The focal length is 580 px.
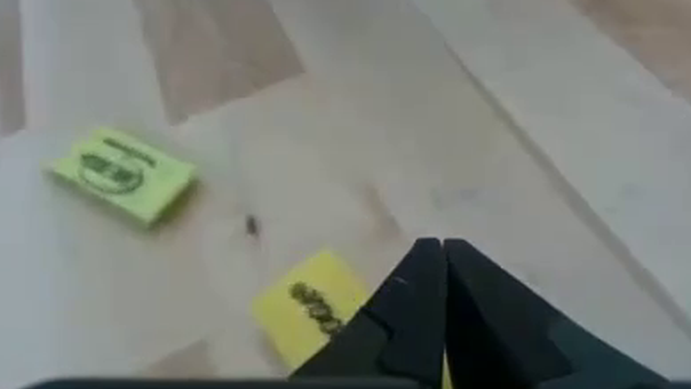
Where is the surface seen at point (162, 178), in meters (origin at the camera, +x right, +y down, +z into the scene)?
(-0.053, -0.005, 0.172)

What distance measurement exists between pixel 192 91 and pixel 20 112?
0.062 meters

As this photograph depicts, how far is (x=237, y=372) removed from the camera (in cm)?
13.4

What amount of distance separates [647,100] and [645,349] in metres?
0.075

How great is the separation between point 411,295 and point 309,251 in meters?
0.071

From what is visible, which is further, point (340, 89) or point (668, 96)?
point (340, 89)

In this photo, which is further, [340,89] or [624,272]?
[340,89]

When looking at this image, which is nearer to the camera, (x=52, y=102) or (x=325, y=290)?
(x=325, y=290)

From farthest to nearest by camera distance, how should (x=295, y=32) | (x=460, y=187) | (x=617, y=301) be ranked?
(x=295, y=32) → (x=460, y=187) → (x=617, y=301)

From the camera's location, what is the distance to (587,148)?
0.151 metres

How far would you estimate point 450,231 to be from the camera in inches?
5.70

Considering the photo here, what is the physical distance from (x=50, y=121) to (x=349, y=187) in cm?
11.0

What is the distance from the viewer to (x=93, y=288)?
0.510 feet

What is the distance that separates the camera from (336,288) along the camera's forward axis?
0.130 metres

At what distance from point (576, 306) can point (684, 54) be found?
9.3 centimetres

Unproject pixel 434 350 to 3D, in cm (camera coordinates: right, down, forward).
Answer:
(1.0, 1.8, 6.6)

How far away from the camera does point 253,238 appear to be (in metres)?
0.155

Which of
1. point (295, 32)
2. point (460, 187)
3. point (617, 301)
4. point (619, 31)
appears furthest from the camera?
point (295, 32)

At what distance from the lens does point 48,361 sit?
0.145 m

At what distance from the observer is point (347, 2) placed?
21.1 cm

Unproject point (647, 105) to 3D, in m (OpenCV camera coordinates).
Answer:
(0.086, -0.025, 0.156)

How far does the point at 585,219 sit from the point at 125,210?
125mm

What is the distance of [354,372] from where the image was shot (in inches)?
2.41
